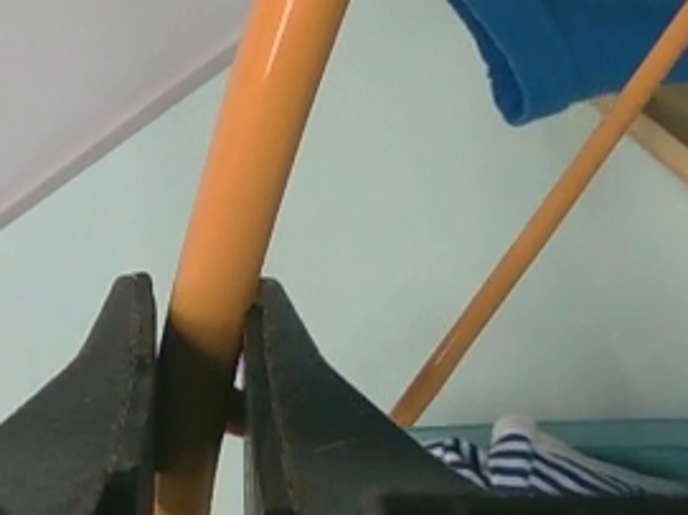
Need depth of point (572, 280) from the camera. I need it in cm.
Roughly 65 centimetres.
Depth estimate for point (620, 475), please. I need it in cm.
Roughly 52 centimetres.
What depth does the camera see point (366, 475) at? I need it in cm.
Roughly 8 centimetres.
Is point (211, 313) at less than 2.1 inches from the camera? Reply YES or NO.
NO.
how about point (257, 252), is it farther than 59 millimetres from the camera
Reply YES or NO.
YES.
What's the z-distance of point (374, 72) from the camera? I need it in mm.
Roughly 795 millimetres.
